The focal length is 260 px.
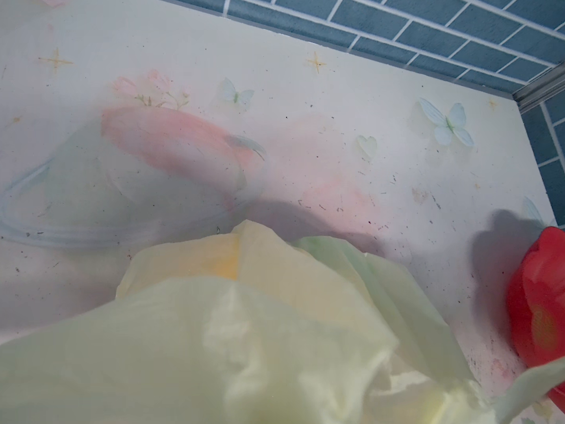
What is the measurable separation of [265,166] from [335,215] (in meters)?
0.10

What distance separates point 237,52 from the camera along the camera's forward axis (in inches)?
13.58

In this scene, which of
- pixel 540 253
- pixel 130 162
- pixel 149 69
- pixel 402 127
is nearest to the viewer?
pixel 130 162

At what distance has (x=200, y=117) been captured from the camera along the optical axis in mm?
297

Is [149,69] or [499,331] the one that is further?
[499,331]

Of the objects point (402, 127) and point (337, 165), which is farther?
point (402, 127)

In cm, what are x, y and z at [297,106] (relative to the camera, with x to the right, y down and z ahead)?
(1.6, -12.9, 36.3)

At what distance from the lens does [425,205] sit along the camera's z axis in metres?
0.41

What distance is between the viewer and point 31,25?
24.8 centimetres

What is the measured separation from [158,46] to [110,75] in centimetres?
6.8

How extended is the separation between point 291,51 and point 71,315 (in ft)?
1.28

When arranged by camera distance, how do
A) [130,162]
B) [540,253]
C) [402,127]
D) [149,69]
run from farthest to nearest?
[402,127] → [540,253] → [149,69] → [130,162]

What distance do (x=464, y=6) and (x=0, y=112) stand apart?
0.61m

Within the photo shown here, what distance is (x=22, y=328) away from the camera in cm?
17.9

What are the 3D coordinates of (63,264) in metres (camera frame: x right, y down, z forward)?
(-0.189, 0.042, 0.202)

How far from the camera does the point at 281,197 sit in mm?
313

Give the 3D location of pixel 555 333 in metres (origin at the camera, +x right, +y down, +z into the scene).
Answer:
(0.299, 0.127, 0.330)

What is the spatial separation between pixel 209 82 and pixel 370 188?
24.3 cm

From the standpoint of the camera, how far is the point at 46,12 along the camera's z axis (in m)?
0.26

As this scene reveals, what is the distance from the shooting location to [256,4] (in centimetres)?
37.7

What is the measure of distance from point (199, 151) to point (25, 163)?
0.16 meters

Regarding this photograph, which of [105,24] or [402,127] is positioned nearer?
[105,24]

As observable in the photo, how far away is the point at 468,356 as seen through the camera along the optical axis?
1.200 feet
